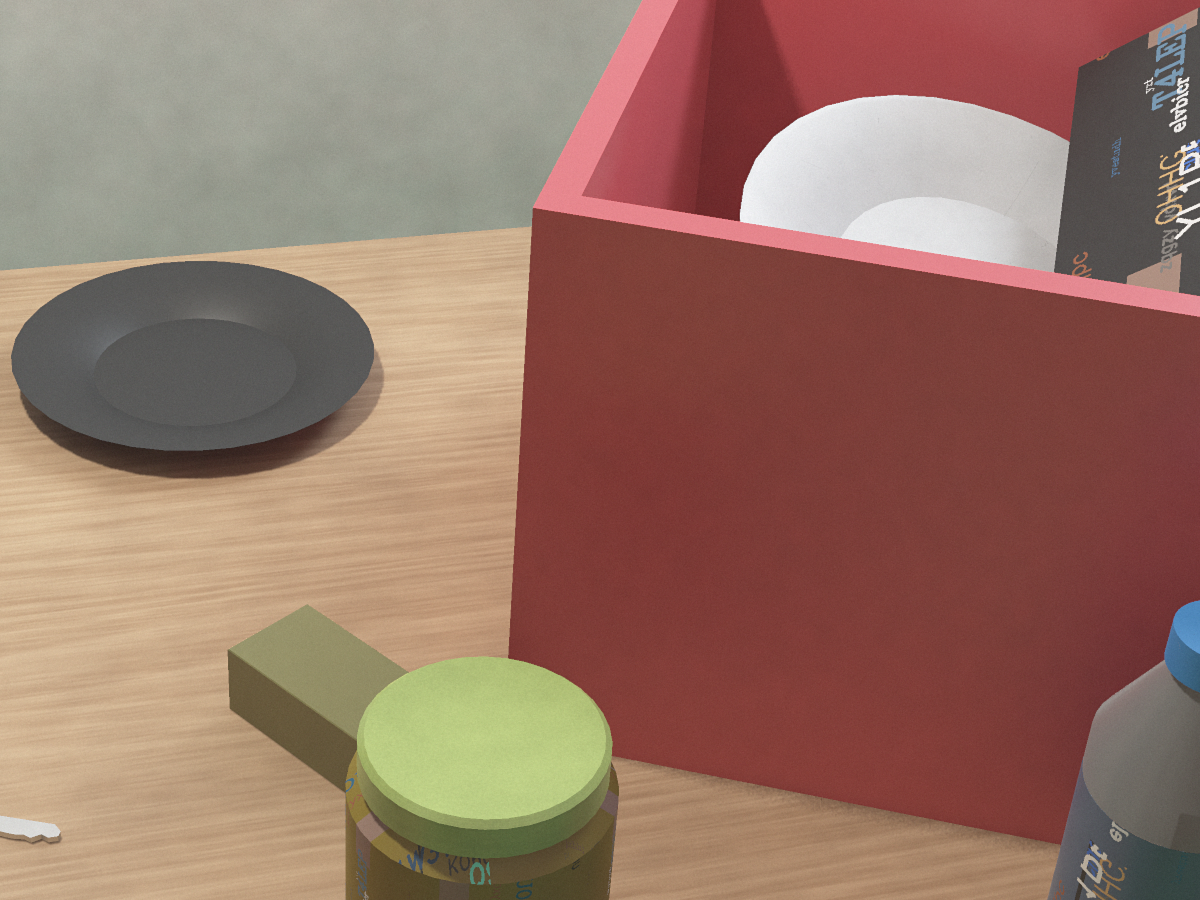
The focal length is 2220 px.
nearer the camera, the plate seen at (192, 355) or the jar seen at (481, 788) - the jar
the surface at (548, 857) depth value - 62.9 cm
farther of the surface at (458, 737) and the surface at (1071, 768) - the surface at (1071, 768)
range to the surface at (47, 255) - 130.5 cm
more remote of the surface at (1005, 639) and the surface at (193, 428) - the surface at (193, 428)
